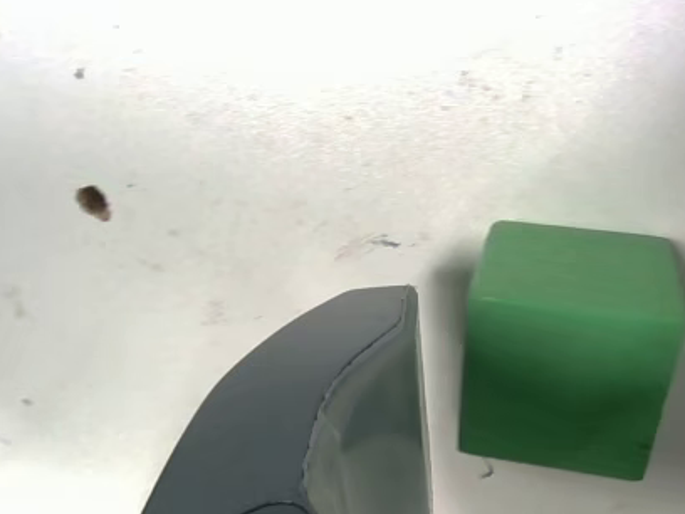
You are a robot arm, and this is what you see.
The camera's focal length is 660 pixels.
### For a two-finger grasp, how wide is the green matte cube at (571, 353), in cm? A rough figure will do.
4 cm

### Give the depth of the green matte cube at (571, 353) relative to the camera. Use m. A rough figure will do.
0.12 m

